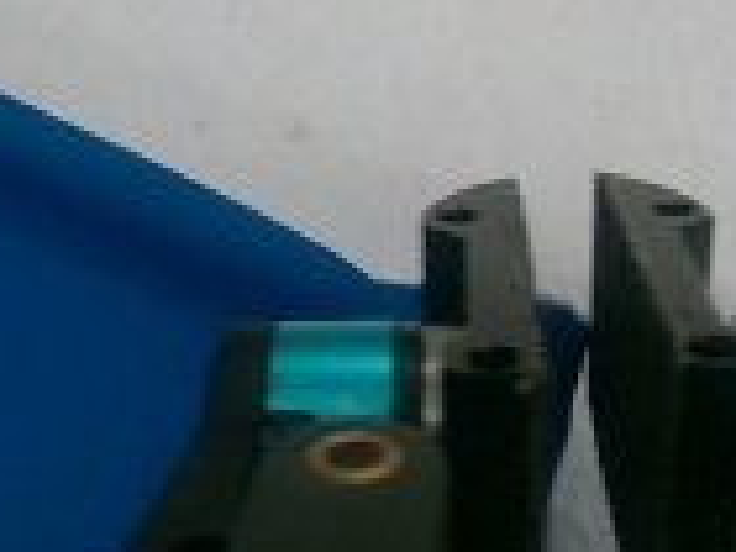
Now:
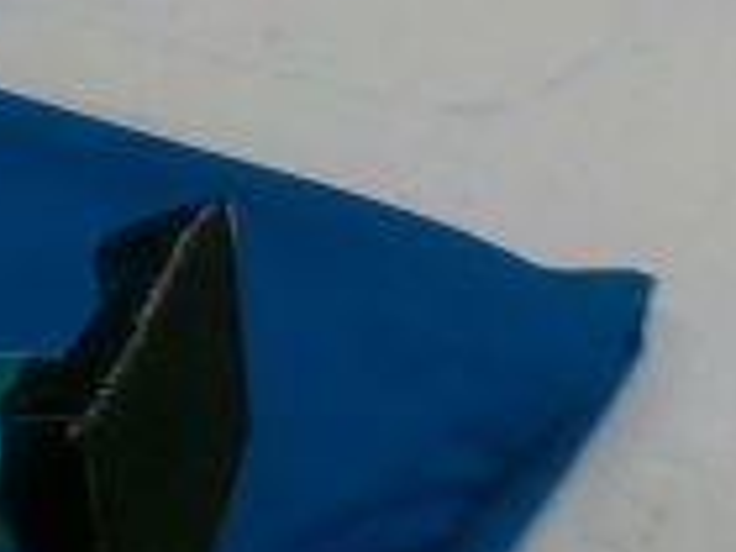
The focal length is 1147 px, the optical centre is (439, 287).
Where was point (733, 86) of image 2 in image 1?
out of view
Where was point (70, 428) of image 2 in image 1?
on the gripper
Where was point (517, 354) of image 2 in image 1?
hidden
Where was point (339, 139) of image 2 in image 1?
[114, 10]
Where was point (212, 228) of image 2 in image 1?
on the gripper
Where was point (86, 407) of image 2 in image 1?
on the gripper
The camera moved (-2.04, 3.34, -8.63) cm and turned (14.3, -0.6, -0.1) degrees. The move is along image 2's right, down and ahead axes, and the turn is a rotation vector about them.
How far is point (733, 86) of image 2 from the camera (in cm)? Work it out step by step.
In image 1: out of view, so can't triangulate
Estimated depth: about 24.5 cm
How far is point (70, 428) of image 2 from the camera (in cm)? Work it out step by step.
In image 1: it moves with the camera, so can't triangulate
Estimated depth: about 7.2 cm
